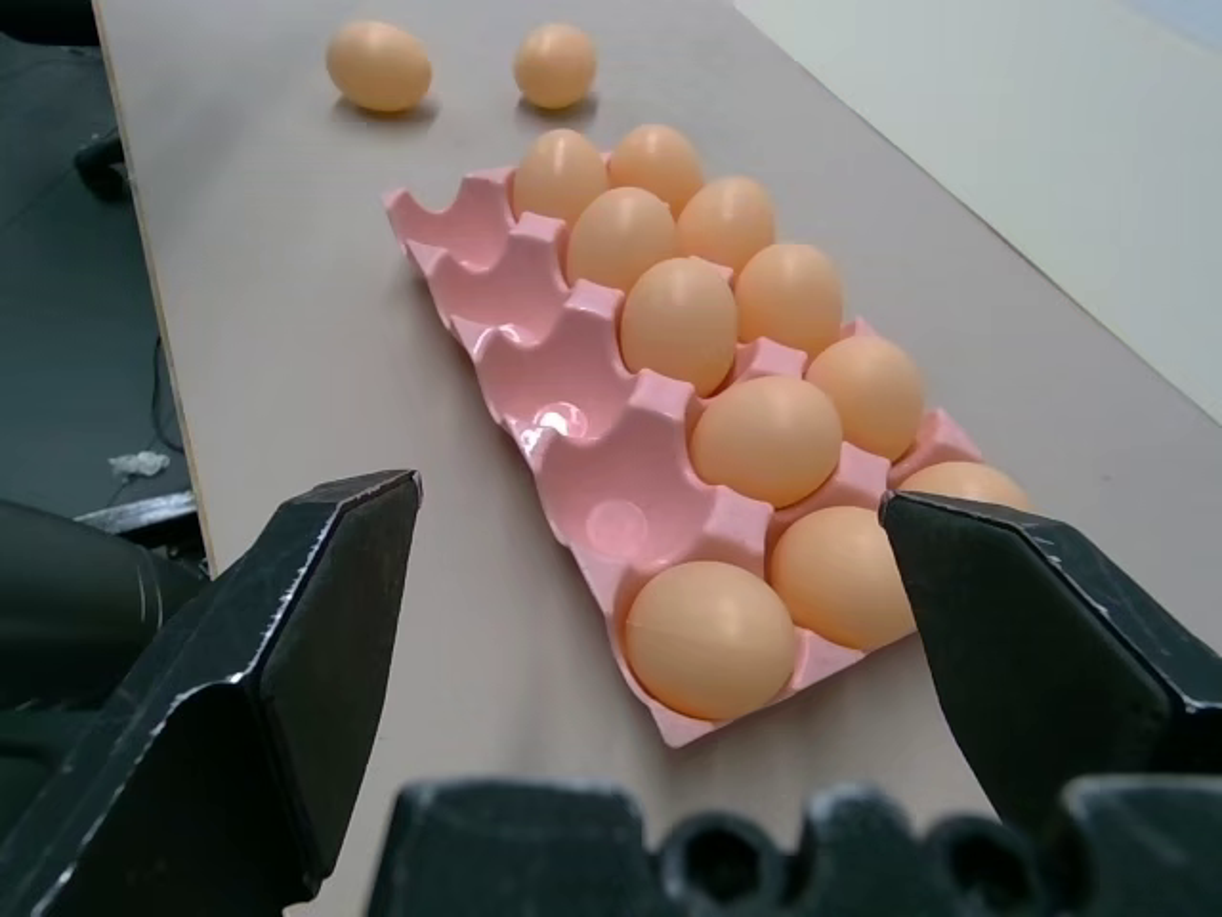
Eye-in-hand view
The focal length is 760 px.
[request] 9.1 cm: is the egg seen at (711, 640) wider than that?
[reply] no
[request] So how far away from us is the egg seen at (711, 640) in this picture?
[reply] 17.6 cm or so.
